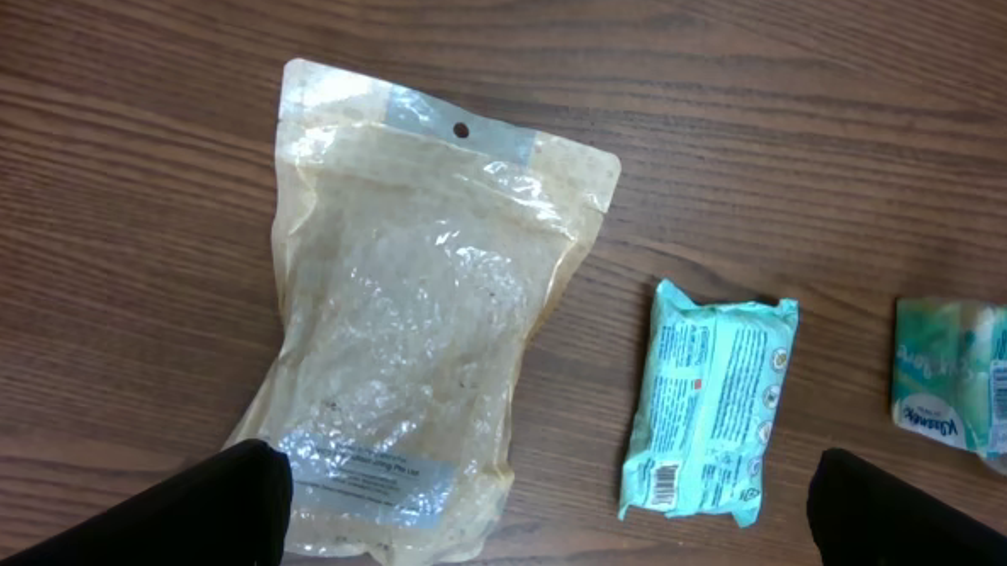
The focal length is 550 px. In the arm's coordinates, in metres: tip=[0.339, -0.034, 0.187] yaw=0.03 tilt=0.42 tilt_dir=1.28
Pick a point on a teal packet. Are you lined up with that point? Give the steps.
Teal packet: at (720, 344)
Going straight down, the gripper lands at: (490, 332)
Error right in the image ≈ 0.115 m
Error up in the image ≈ -0.007 m
Image right, in the arm's axes = (cos(yaw), sin(yaw)) = (cos(0.03), sin(0.03)) = (1.000, 0.030)
Image up, in the arm's axes = (-sin(yaw), cos(yaw)) = (-0.030, 1.000)
Move = error right × image right + error up × image up = 0.115 × (1.000, 0.030) + (-0.007) × (-0.030, 1.000) = (0.115, -0.004) m
Target = tip + move = (0.339, -0.034) + (0.115, -0.004) = (0.454, -0.038) m
Length of the move = √(0.115² + (-0.004)²) = 0.115 m
Lined up (within 0.02 m)? 0.115 ≥ 0.02, so no
